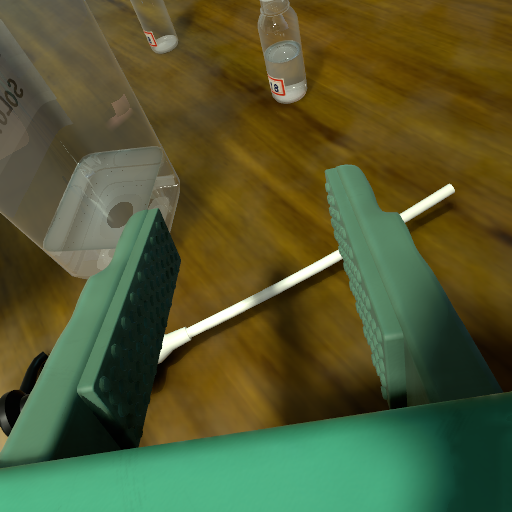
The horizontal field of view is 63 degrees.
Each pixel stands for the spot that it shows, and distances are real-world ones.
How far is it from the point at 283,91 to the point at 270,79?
1.3 cm

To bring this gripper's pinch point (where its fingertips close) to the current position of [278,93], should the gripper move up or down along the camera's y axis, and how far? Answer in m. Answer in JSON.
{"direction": "up", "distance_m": 0.104}

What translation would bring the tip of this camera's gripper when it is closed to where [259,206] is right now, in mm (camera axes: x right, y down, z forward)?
(5, -14, 126)

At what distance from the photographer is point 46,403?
0.08 m

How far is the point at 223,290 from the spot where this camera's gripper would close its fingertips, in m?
0.10

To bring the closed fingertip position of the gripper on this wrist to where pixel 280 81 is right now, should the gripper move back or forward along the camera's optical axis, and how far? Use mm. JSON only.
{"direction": "forward", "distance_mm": 160}

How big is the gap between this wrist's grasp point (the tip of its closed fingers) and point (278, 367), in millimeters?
99

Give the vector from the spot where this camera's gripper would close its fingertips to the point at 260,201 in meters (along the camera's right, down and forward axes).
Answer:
(0.006, -0.018, 0.128)

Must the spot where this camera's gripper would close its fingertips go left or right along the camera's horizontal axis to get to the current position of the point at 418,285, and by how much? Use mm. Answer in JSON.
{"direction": "right", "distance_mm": 33}

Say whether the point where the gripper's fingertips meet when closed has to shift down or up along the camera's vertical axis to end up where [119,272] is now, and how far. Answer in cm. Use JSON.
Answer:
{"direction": "down", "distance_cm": 2.2}

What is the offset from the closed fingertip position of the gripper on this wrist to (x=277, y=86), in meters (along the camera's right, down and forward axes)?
(0.019, -0.107, 0.165)

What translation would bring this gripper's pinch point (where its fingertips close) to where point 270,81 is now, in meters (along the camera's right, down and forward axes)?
(0.013, -0.112, 0.167)

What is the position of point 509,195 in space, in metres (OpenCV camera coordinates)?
(0.142, -0.034, 0.235)

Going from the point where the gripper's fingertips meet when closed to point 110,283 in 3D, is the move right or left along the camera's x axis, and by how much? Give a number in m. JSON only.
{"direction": "left", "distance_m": 0.033}

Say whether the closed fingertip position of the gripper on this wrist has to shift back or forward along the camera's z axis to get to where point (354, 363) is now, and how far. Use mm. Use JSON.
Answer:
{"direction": "forward", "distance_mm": 58}

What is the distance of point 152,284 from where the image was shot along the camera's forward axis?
0.377ft

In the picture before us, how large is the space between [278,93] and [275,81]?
0.033ft

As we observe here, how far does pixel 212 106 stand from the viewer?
0.34 meters

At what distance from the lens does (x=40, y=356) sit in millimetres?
238
